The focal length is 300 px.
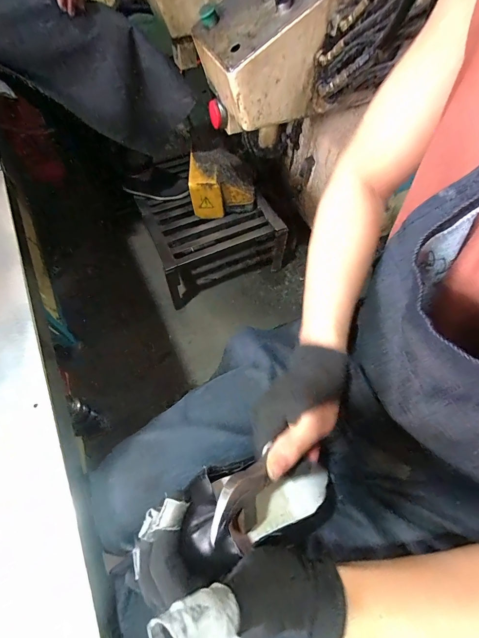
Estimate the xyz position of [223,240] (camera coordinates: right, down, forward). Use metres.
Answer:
(-0.061, -0.278, 1.076)

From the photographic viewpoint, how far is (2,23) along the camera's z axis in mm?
597

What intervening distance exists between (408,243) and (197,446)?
296 millimetres

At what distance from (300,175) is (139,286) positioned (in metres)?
0.754

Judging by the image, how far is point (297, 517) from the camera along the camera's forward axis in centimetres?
29.3

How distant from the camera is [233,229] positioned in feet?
3.600

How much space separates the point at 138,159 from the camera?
108.7 centimetres

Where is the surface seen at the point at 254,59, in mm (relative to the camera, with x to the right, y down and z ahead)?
(26, -497, 586)

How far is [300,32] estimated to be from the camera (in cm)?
58.3

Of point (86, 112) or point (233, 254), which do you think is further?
point (233, 254)

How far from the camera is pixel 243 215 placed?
1123mm

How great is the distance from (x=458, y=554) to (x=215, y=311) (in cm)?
104.9

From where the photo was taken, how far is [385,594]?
208mm

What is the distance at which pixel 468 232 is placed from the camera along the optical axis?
8.54 inches

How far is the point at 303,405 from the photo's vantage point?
0.903 ft

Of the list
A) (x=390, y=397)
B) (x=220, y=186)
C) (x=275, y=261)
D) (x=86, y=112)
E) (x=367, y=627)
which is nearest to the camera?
(x=367, y=627)

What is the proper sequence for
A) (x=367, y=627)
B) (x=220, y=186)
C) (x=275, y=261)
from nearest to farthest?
(x=367, y=627)
(x=220, y=186)
(x=275, y=261)

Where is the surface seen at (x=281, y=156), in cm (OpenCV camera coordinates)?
(16.1, -63.4, 120.1)

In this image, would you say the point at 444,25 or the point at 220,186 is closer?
the point at 444,25

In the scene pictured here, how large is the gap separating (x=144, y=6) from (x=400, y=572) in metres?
1.624

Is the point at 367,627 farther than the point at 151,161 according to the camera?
No

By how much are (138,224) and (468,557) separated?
1.275 metres

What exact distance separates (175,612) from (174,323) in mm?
1055
